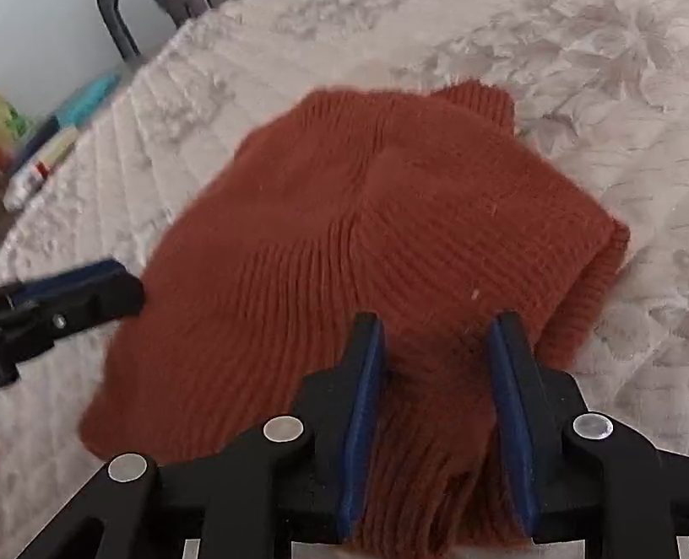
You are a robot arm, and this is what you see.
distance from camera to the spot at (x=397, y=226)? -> ~16.5 centimetres
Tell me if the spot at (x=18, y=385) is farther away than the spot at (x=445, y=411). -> yep
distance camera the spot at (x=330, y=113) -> ~24.4 centimetres
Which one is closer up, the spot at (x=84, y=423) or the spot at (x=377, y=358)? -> the spot at (x=377, y=358)
